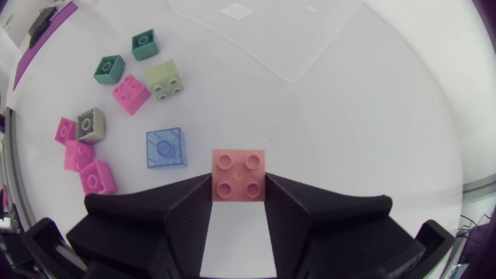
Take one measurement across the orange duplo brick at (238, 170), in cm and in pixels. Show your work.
Real span ≈ 3.0 cm
Endpoints: (238, 149), (238, 201)
Span in the image = 201 - 149 = 52 px
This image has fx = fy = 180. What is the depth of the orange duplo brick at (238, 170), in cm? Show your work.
Depth = focal length * real span / span in the image = 180 * 3.0 / 52 = 10.4 cm
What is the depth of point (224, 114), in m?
0.171
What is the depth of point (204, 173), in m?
0.152
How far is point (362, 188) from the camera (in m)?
0.156
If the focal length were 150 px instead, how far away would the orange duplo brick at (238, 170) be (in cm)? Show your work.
Depth = focal length * real span / span in the image = 150 * 3.0 / 52 = 8.7 cm
